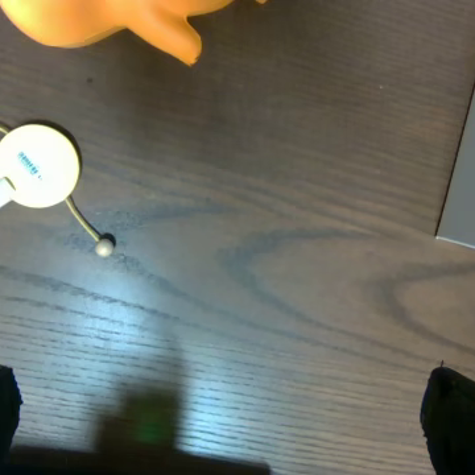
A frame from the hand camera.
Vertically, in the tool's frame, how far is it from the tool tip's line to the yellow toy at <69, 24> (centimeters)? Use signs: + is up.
7.4
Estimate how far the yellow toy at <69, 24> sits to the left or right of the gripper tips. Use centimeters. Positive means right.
-7.1
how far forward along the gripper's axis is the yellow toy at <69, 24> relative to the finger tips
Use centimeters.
16.4
